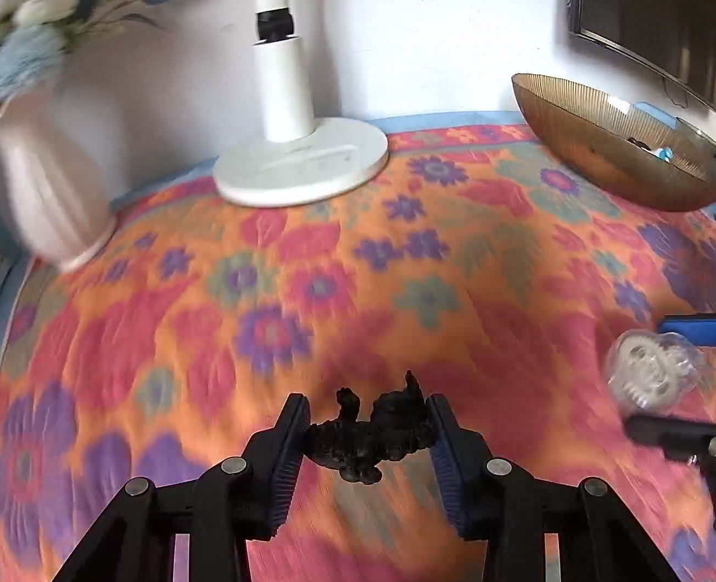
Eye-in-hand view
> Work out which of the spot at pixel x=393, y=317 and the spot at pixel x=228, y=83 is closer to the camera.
the spot at pixel x=393, y=317
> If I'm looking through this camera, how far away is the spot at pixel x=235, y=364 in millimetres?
approx. 149 mm
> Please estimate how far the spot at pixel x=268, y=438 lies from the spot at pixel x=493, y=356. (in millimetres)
approx. 105 mm
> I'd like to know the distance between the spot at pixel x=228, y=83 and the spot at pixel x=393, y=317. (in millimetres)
approx. 324 mm
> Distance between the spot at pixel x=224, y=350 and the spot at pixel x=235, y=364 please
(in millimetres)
approx. 11 mm
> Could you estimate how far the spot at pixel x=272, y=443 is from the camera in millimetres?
approx. 85 mm
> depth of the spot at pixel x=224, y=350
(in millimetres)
approx. 155 mm
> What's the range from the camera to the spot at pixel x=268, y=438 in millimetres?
approx. 89 mm
